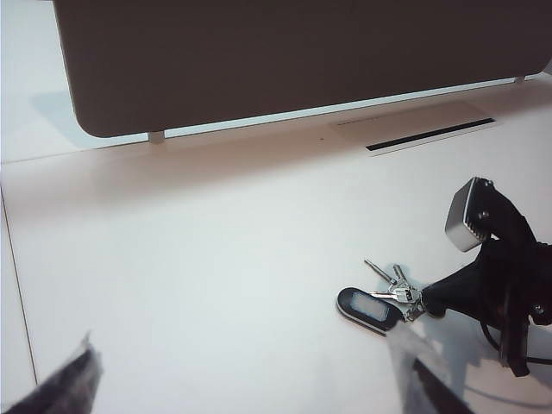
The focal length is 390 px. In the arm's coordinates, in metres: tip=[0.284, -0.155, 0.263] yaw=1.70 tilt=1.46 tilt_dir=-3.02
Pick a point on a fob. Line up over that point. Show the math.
Fob: at (373, 312)
Going straight down, the gripper lands: below the image
Gap right in the image ~ 0.118 m
Gap up in the image ~ 0.202 m
Image right, in the arm's axes = (cos(yaw), sin(yaw)) = (cos(1.70), sin(1.70)) = (-0.129, 0.992)
Image up, in the arm's axes = (-sin(yaw), cos(yaw)) = (-0.992, -0.129)
Move = gap right * image right + gap up * image up = 0.118 * (-0.129, 0.992) + 0.202 * (-0.992, -0.129) = (-0.216, 0.091) m
Goal = tip + move = (0.284, -0.155) + (-0.216, 0.091) = (0.068, -0.064) m
Distance to move = sqrt((-0.216)**2 + 0.091**2) = 0.234 m
Lined up before the move (within 0.02 m)? 0.234 >= 0.02, so no
